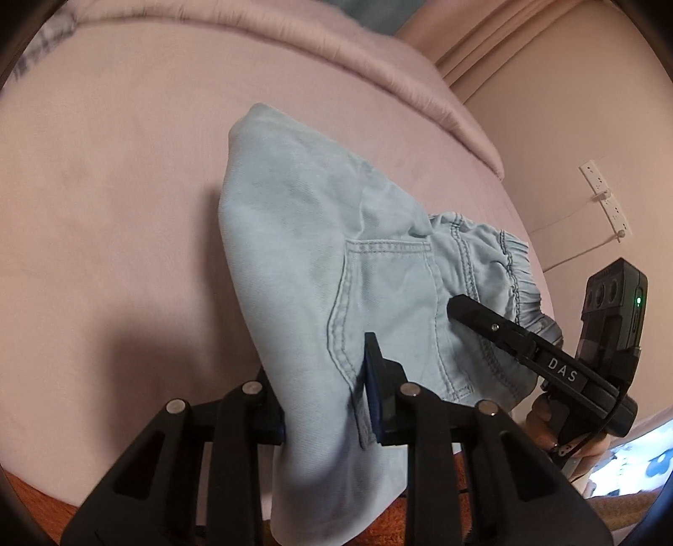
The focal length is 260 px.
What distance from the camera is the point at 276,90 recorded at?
0.280m

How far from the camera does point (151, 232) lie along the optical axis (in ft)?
0.439

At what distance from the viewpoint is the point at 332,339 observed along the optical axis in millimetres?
106

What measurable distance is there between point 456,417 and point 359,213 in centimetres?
13.8

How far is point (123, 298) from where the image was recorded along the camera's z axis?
10.9cm

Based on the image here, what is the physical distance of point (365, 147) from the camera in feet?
1.056

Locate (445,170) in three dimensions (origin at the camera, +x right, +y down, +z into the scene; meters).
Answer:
(0.223, -0.215, 0.466)

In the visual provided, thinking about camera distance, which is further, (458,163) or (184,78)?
(458,163)

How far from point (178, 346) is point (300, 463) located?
0.298 ft

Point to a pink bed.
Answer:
[117, 177]

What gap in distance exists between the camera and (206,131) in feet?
0.625

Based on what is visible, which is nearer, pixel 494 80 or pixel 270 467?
pixel 270 467

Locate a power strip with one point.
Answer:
[605, 197]

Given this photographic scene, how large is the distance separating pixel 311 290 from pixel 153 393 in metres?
0.101

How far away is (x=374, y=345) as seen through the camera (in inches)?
4.15

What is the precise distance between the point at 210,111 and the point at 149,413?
0.874ft

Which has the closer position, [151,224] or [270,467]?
[270,467]

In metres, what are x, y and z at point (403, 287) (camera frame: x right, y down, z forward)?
(0.046, 0.008, 0.175)

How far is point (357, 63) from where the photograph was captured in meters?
0.434
